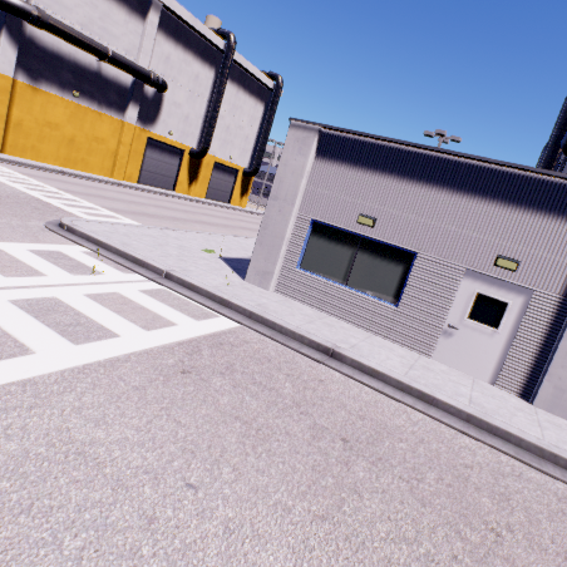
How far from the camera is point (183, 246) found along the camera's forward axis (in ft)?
48.4

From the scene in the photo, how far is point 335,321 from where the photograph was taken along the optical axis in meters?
10.9

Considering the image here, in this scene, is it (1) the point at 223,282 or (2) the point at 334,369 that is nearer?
(2) the point at 334,369

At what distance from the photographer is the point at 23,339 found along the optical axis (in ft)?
19.1

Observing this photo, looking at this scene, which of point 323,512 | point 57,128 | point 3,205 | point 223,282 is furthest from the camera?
point 57,128

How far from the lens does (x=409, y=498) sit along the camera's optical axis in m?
4.94

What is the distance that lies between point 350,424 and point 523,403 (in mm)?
5058

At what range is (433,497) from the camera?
5103mm

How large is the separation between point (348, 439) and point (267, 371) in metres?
1.95

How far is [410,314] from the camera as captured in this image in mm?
10250

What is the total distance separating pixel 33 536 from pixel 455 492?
4.80 meters

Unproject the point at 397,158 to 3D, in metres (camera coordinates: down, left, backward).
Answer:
(-3.23, -2.94, -10.21)

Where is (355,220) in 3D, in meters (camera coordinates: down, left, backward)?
(-1.73, -1.97, -10.80)

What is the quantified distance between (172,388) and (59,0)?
1282 inches

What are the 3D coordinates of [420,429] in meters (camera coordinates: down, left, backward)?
(2.45, -2.32, -6.80)

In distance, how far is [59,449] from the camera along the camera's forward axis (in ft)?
13.3

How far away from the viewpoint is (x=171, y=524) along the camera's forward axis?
3.61 metres

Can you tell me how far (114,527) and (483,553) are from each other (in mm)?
3809

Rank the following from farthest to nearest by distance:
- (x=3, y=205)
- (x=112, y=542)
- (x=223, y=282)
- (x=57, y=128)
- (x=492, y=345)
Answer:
(x=57, y=128) > (x=3, y=205) > (x=223, y=282) > (x=492, y=345) > (x=112, y=542)

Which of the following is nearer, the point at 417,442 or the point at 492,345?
the point at 417,442

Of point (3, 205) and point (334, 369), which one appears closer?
point (334, 369)

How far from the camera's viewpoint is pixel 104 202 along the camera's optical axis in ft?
70.5

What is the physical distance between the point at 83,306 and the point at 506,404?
28.7 ft
